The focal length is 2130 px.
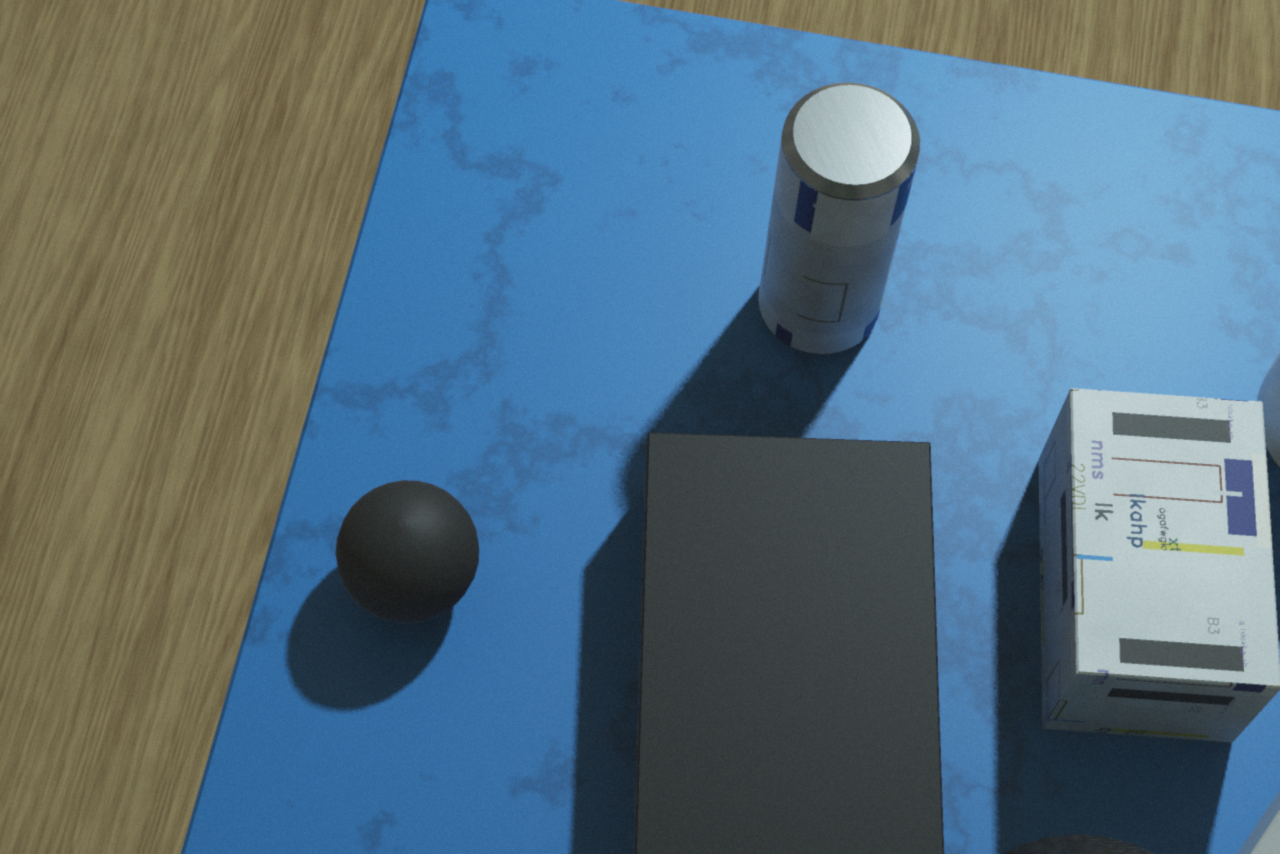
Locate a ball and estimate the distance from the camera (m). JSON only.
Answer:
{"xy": [407, 551], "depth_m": 0.818}

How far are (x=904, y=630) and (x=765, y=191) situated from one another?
23.9 cm

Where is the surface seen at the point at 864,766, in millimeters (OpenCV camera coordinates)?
(83, 125, 785)

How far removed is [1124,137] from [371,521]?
39.5 centimetres

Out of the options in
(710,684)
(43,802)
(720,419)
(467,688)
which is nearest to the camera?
(710,684)

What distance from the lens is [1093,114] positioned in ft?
3.209

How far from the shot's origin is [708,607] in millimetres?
811

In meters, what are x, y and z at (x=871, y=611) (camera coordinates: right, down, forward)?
(0.088, 0.070, 0.812)

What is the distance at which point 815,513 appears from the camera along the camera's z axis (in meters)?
0.829

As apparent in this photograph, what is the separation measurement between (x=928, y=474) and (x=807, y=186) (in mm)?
125

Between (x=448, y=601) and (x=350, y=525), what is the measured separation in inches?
1.91

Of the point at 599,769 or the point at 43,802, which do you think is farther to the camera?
the point at 43,802

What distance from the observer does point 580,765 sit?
33.03 inches

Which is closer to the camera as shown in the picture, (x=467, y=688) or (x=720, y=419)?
(x=467, y=688)

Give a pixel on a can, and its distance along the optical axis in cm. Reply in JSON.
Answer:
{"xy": [836, 215], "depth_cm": 81.4}

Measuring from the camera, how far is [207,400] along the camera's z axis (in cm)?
183.9

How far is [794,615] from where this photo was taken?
0.811 metres

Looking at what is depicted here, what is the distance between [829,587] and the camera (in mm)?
816

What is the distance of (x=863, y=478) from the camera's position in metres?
0.836
